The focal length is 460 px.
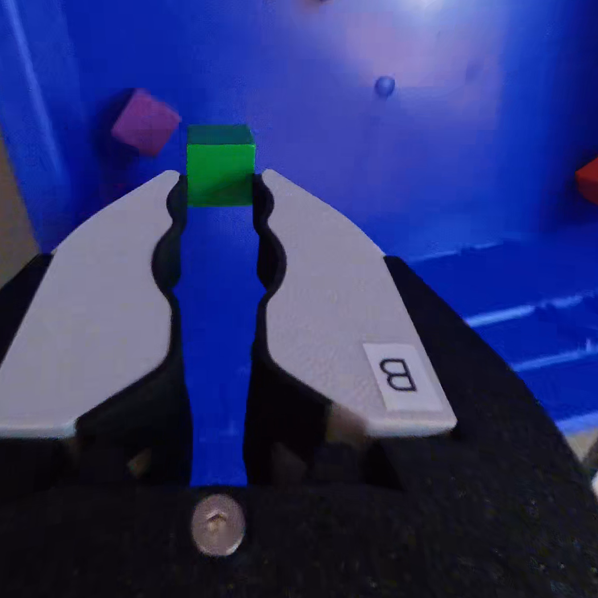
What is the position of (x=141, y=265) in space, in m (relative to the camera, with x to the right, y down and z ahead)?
(-0.032, -0.007, 0.088)

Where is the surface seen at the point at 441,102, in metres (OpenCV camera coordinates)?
(0.064, -0.094, 0.212)

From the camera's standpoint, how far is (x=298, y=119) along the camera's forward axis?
7.69 inches

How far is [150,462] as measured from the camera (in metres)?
0.145

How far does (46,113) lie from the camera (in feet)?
0.403

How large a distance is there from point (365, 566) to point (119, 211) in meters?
0.081

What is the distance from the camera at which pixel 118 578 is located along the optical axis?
50 mm

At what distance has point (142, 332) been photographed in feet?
0.252

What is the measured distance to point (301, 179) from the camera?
211 millimetres

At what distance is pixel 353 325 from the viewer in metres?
0.084

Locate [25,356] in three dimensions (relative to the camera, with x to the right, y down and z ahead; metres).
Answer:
(-0.044, 0.009, 0.070)

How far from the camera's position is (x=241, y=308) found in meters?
0.223

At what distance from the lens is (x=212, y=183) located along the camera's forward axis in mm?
128
